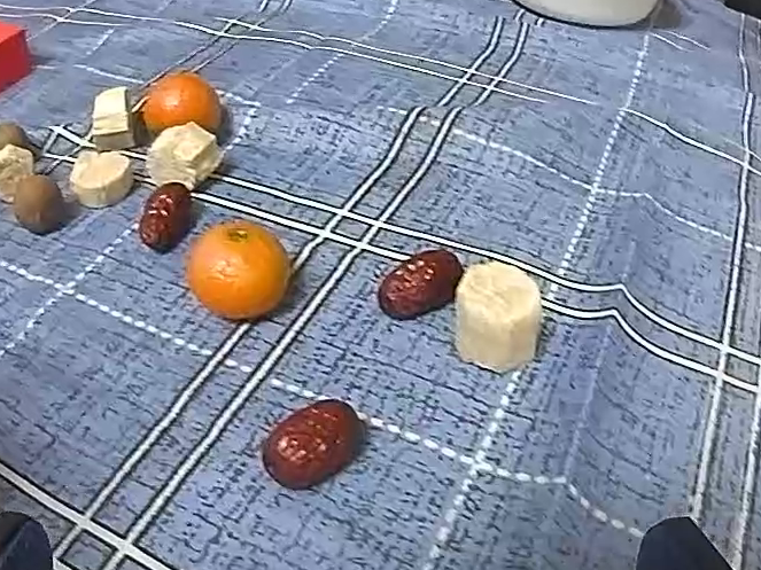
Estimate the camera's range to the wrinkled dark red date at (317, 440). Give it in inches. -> 7.2 inches
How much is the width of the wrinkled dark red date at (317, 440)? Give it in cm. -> 1.9 centimetres
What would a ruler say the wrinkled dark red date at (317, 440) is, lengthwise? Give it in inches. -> 1.1 inches
